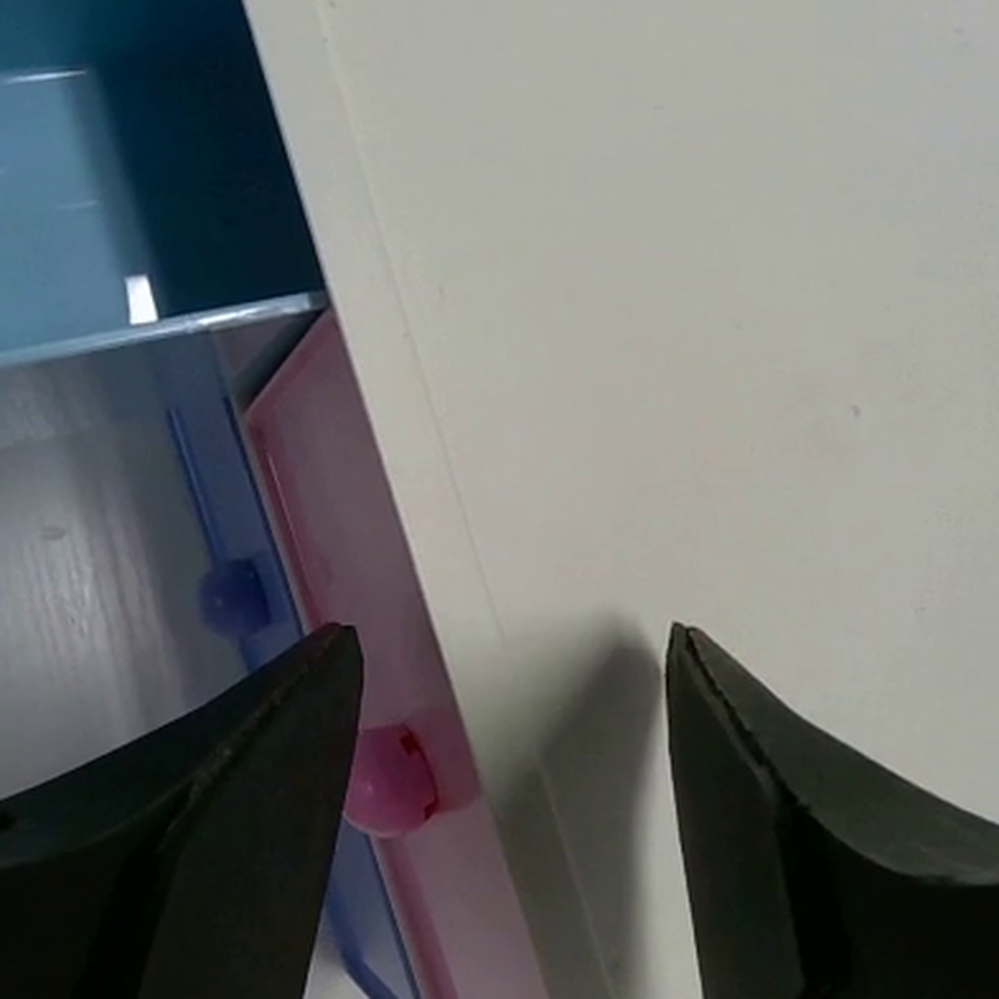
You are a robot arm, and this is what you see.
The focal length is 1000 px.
**Question:** What's the depth to the pink drawer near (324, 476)? Answer in mm.
**Answer:** 166

**Question:** How should I move, left or right, to get my gripper in line with the pink drawer?
**Answer:** left

